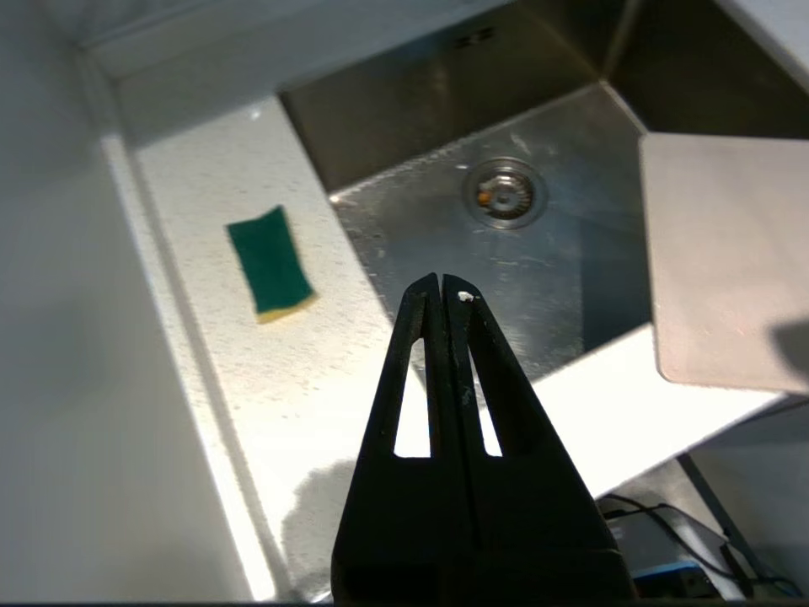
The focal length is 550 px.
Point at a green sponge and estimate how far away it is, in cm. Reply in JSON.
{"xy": [271, 261], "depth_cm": 47.8}
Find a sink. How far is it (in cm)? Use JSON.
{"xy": [397, 110], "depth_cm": 70.2}
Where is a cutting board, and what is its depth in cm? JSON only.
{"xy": [776, 253], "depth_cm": 47.7}
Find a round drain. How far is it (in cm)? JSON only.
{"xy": [504, 193], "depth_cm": 79.4}
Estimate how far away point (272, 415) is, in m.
0.45
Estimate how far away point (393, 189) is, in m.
0.80
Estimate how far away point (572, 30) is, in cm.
71.6
